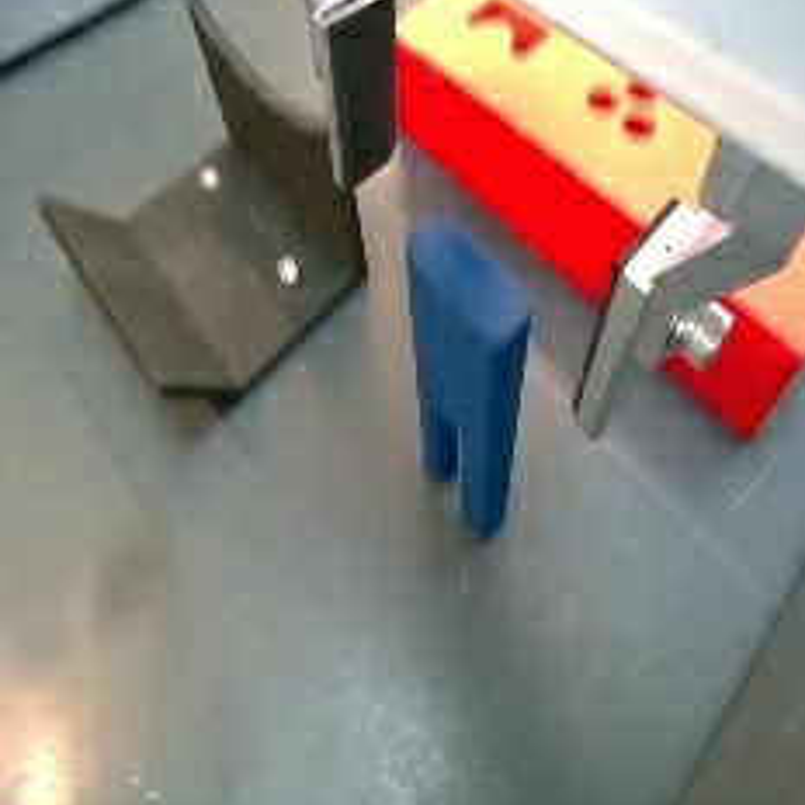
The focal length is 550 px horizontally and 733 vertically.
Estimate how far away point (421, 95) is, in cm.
29.4
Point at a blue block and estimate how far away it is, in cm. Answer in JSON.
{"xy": [470, 317], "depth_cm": 14.0}
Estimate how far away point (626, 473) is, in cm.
22.8
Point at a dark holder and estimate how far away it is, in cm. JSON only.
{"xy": [220, 275], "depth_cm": 27.5}
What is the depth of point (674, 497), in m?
0.222
